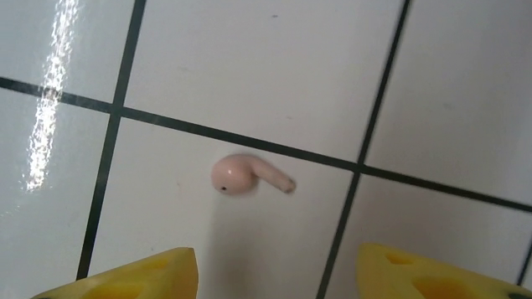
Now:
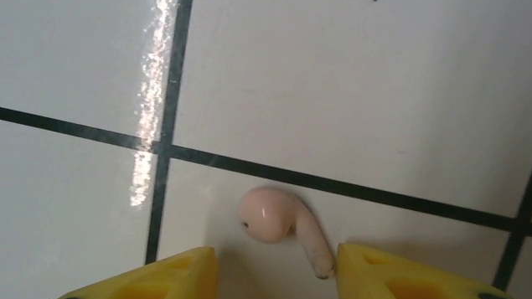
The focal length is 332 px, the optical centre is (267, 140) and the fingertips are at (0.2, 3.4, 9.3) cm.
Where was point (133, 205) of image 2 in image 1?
[84, 156]
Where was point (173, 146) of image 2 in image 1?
[124, 108]
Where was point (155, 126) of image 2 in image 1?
[108, 90]
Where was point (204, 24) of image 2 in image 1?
[154, 16]
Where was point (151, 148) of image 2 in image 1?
[104, 108]
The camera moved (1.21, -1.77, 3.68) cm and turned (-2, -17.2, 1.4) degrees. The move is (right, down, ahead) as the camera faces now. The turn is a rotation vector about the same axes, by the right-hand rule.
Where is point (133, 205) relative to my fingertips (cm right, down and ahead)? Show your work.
Match in image 1: (84, 156)
Lens distortion: small
With the camera's turn undone = (84, 156) rotated by (2, 17.2, -1.4) degrees = (199, 146)
Shift in x = 199 - 133 = 66 px
Pixels from centre = 199 - 267 = -68 px
Depth = (focal length * move right - pixels from centre * move ahead) / shift = (332 * 1.21 - (-68) * 3.68) / 66 = (401.72 - (-250.24)) / 66 = 651.96 / 66 = 9.9 cm
Right of the camera = (x - centre x) * depth / focal length = (133 - 267) * 9.9 / 332 = -4.0 cm
Down from the camera = (y - centre y) * depth / focal length = (205 - 140) * 9.9 / 332 = 1.9 cm
Offset = (right, down, depth) - fingertips = (-4.0, 1.9, 9.9) - (0.2, 3.4, 9.3) = (-4.2, -1.5, 0.6) cm
If I closed now, would that point be between the fingertips? maybe
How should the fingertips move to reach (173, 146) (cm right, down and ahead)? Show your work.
Match in image 1: (124, 108)
Lens distortion: small
With the camera's turn undone = (124, 108) rotated by (2, 17.2, -1.4) degrees = (230, 101)
Shift in x = 230 - 173 = 57 px
Pixels from centre = 230 - 267 = -37 px
Depth = (focal length * move right - pixels from centre * move ahead) / shift = (332 * 1.21 - (-37) * 3.68) / 57 = (401.72 - (-136.16)) / 57 = 537.88 / 57 = 9.4 cm
Right of the camera = (x - centre x) * depth / focal length = (173 - 267) * 9.4 / 332 = -2.7 cm
Down from the camera = (y - centre y) * depth / focal length = (146 - 140) * 9.4 / 332 = 0.2 cm
Offset = (right, down, depth) - fingertips = (-2.7, 0.2, 9.4) - (0.2, 3.4, 9.3) = (-2.9, -3.2, 0.1) cm
If I closed now, would that point be between the fingertips? no
